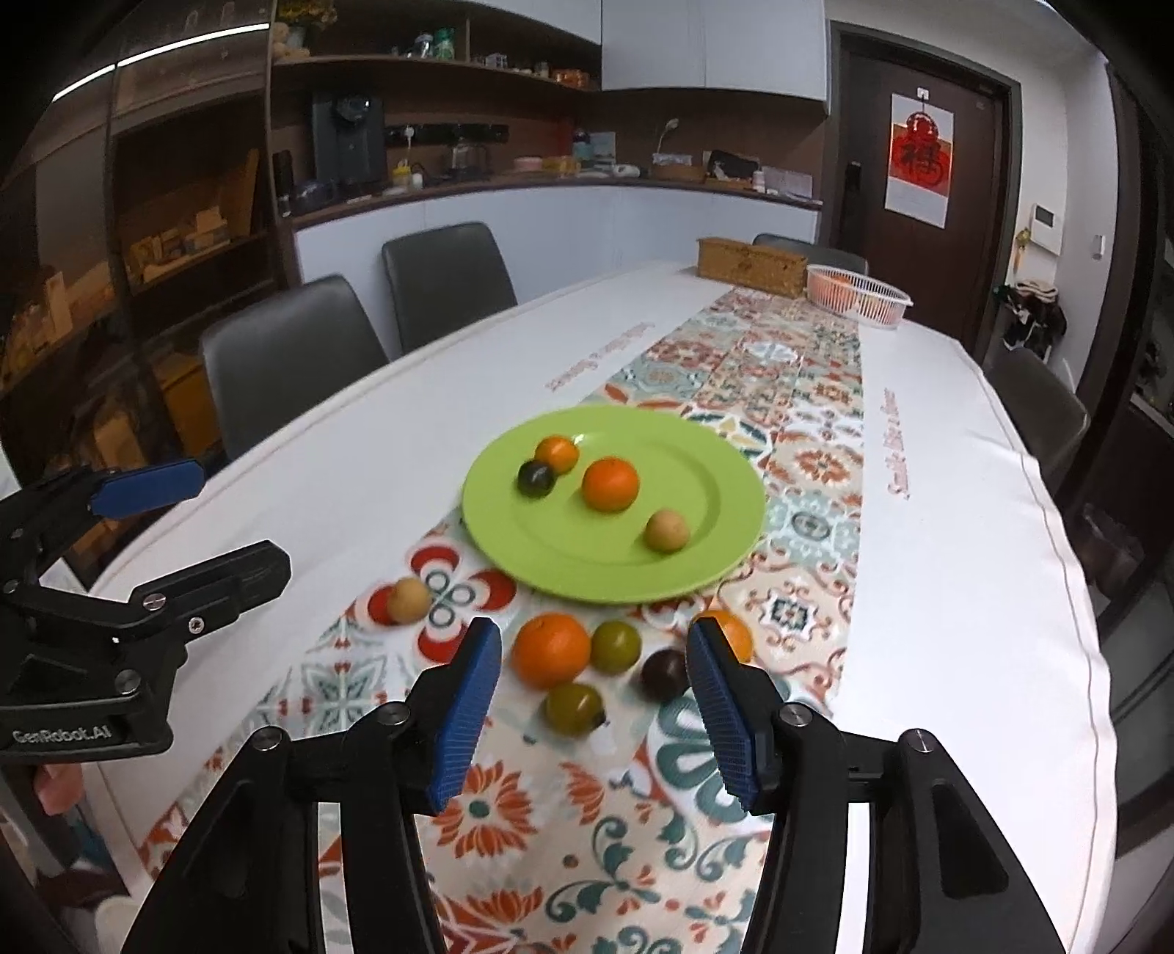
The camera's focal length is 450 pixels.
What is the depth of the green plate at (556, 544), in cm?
31.5
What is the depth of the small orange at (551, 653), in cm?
22.2
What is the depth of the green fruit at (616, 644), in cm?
23.3
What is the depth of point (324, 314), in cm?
74.4
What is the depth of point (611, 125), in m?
1.719
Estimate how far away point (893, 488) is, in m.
0.354
